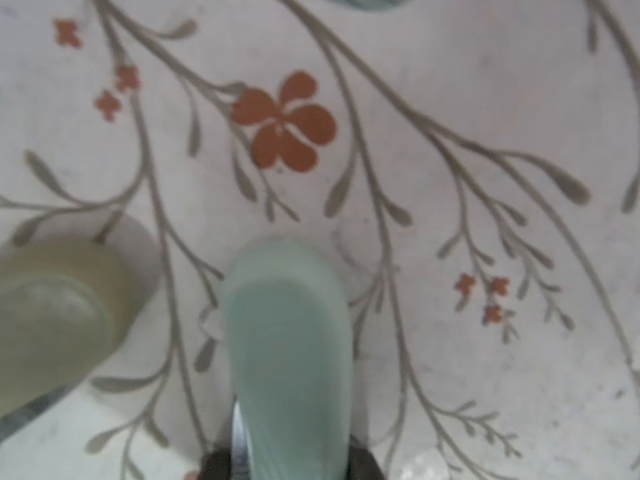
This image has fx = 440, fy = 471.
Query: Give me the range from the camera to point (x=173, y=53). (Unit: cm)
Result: approximately 6.3 cm
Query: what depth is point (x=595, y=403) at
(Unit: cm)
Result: approximately 9.2 cm
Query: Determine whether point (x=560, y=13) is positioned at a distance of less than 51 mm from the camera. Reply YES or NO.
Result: NO
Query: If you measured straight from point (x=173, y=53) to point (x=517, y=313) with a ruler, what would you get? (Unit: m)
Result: approximately 0.072 m
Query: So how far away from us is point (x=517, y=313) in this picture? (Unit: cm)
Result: approximately 8.3 cm
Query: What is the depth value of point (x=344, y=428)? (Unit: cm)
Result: approximately 8.4 cm
